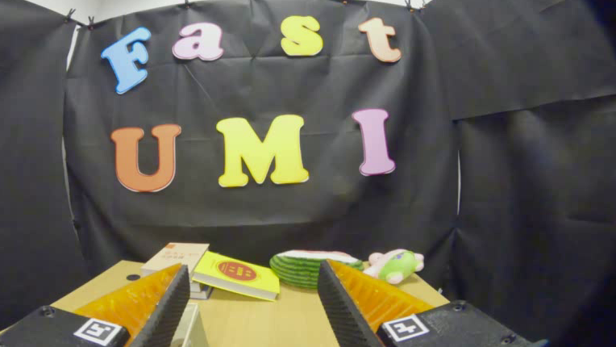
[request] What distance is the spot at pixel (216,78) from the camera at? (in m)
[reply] 1.009 meters.
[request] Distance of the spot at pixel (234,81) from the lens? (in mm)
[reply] 1022 millimeters.
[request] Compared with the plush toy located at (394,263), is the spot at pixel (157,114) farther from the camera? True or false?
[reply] True.
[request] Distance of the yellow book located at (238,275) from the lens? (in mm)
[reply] 739 millimeters.
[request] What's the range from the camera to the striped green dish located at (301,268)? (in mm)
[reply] 769 millimeters.
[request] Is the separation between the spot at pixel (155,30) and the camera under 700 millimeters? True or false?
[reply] False.
